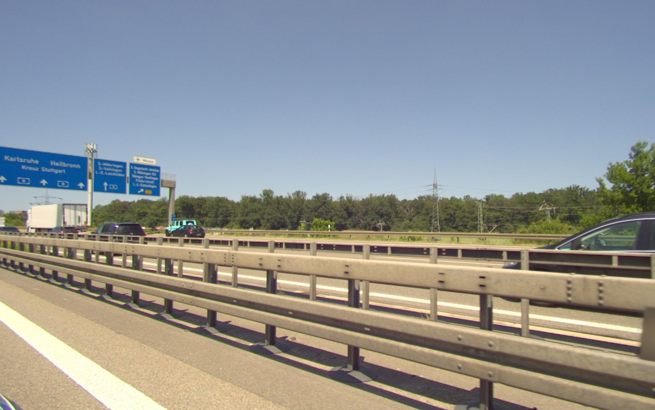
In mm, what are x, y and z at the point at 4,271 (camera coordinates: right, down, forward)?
(-11158, 2240, 14582)

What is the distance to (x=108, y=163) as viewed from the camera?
5424cm

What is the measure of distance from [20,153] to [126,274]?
44994mm

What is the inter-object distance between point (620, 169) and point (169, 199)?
54.6 m

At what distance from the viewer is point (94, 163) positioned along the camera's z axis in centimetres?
5313

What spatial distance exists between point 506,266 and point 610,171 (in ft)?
97.4

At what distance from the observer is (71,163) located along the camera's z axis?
168 ft

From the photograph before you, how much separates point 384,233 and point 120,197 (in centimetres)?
4082

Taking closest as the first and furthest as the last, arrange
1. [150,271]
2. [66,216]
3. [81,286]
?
[81,286] → [150,271] → [66,216]

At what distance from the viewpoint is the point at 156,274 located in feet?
44.3

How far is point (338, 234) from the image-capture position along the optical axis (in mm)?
35640

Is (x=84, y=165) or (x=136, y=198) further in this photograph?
(x=136, y=198)

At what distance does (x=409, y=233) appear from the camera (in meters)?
36.0

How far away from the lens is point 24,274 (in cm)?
1296

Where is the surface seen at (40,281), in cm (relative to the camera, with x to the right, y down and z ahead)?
(-798, 207, 1169)

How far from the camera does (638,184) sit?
82.2 feet

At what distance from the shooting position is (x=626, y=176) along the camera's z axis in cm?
2505

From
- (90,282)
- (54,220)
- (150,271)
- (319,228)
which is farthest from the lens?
(54,220)

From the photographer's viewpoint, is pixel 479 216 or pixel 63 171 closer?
pixel 63 171

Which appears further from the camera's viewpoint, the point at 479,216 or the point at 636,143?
the point at 479,216

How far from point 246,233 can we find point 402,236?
20.1 metres

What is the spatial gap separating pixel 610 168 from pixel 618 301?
99.0 ft

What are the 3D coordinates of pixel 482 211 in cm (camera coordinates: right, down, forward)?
(2258, 93, 5875)
